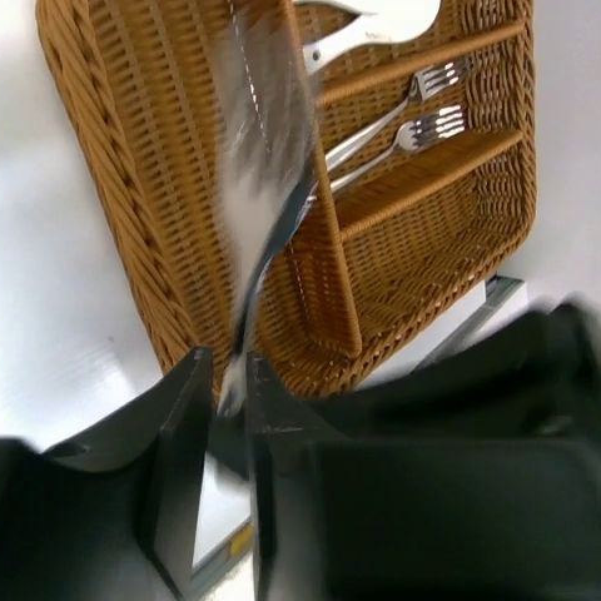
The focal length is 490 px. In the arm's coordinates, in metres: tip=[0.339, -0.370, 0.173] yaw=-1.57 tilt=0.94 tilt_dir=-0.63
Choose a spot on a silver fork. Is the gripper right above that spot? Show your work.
Silver fork: pixel (417, 134)
Where the gripper would land: (55, 296)
Offset right in the picture ≈ 0.304 m
Offset up in the picture ≈ 0.116 m
Picture right, in the arm's axes = (cos(yaw), sin(yaw)) = (cos(-1.57), sin(-1.57)) = (0.001, -1.000)
Picture up, in the arm's axes = (-sin(yaw), cos(yaw)) = (1.000, 0.001)
Move = offset right * picture right + offset up * picture up = 0.304 * (0.001, -1.000) + 0.116 * (1.000, 0.001) = (0.116, -0.304) m
New position = tip + move = (0.339, -0.370) + (0.116, -0.304) = (0.455, -0.674) m
Length of the move = sqrt(0.116^2 + (-0.304)^2) = 0.325 m
Lined up (within 0.02 m)? 0.325 >= 0.02, so no
